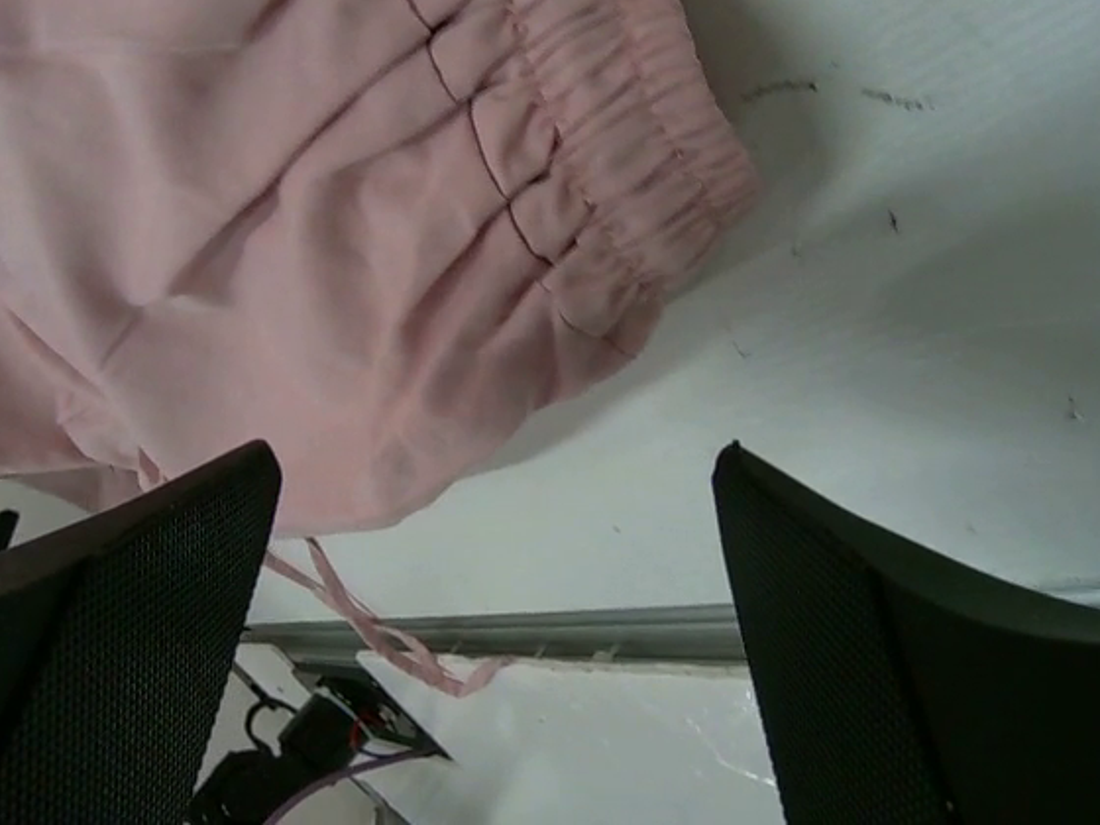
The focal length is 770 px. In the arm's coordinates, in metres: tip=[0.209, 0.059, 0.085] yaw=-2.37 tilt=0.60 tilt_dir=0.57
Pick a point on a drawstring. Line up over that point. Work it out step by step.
Drawstring: pixel (419, 662)
Going straight down, the gripper lands at: (565, 372)
Gap right in the image ≈ -0.118 m
Gap up in the image ≈ -0.362 m
Image right, in the arm's axes = (cos(yaw), sin(yaw)) = (cos(-2.37), sin(-2.37)) = (-0.717, -0.697)
Image up, in the arm's axes = (-sin(yaw), cos(yaw)) = (0.697, -0.717)
Move = gap right * image right + gap up * image up = -0.118 * (-0.717, -0.697) + (-0.362) * (0.697, -0.717) = (-0.168, 0.342) m
Target = tip + move = (0.209, 0.059) + (-0.168, 0.342) = (0.041, 0.401) m
Length of the move = sqrt((-0.168)^2 + 0.342^2) = 0.381 m
Lined up before the move (within 0.02 m)? 0.381 >= 0.02, so no
